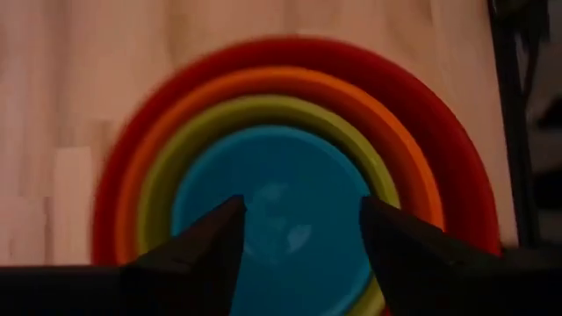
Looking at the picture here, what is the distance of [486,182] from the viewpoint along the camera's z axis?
178 mm

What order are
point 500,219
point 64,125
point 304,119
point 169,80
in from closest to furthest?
point 169,80 → point 304,119 → point 500,219 → point 64,125

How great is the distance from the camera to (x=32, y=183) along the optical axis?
0.31m

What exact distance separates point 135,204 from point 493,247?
0.764 feet

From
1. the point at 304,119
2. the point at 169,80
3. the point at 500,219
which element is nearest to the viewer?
the point at 169,80

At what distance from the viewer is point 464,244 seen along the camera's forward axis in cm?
6.9

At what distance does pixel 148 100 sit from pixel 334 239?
6.60 inches

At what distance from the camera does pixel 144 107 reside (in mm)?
188

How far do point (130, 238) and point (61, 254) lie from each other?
176 mm

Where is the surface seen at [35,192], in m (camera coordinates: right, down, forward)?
(-0.269, 0.034, 0.306)

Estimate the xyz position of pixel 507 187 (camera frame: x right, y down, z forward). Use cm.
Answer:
(22.3, 2.6, 28.0)

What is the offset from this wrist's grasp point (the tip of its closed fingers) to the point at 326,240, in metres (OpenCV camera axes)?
(0.024, 0.043, 0.115)

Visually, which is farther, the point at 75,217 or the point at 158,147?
the point at 75,217

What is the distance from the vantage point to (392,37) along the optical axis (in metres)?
0.29

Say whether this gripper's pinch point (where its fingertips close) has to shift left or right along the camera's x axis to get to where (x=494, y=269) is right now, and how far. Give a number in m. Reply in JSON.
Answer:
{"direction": "right", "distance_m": 0.032}

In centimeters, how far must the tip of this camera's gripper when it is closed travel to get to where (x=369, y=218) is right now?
2.3

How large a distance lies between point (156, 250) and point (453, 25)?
347 millimetres

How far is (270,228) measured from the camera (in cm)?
23.8

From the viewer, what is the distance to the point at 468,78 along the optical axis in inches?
11.36

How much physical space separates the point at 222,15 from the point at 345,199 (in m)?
0.24

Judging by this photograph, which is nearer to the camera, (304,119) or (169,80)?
(169,80)

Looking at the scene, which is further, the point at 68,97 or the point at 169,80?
the point at 68,97

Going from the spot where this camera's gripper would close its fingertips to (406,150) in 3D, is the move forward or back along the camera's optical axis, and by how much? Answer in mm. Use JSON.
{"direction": "forward", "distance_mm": 82}

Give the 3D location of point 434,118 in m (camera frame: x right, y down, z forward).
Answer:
(0.099, -0.028, 0.185)

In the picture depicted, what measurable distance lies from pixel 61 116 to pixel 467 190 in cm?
39.1

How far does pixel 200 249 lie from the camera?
0.06 m

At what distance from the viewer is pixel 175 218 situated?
0.694 feet
